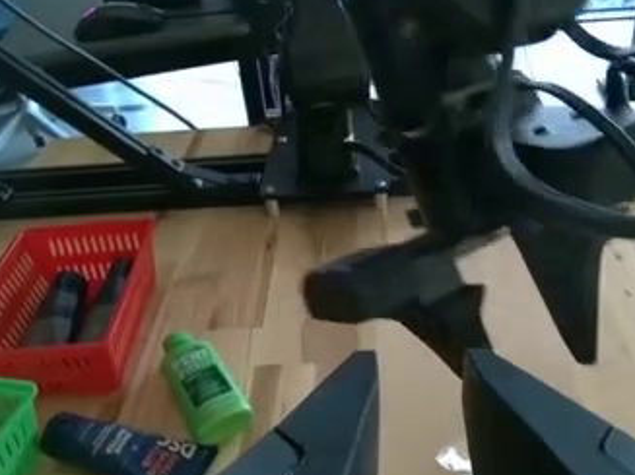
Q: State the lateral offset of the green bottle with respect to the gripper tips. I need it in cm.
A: left 11.1 centimetres
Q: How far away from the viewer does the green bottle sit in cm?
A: 39.7 centimetres
